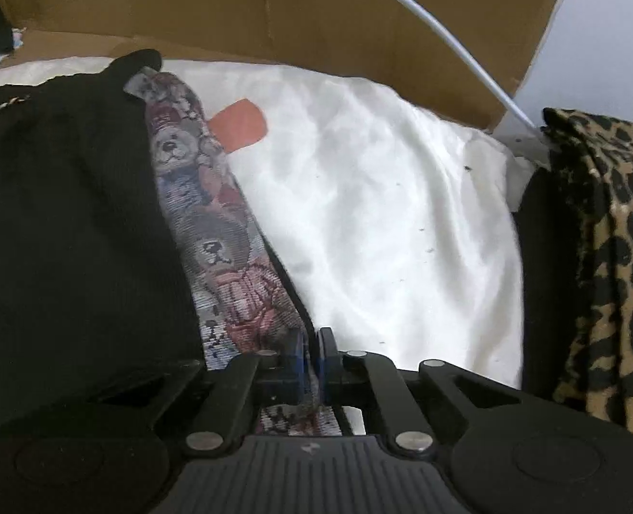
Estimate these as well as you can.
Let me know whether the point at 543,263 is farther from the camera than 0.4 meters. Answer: no
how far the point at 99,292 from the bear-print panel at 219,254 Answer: about 0.068 meters
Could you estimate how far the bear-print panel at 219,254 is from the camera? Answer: about 0.156 meters
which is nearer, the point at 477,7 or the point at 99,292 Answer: the point at 99,292
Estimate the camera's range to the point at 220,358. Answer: about 0.147 meters
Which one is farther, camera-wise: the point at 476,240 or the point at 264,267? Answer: the point at 476,240
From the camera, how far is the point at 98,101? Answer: about 0.203 meters
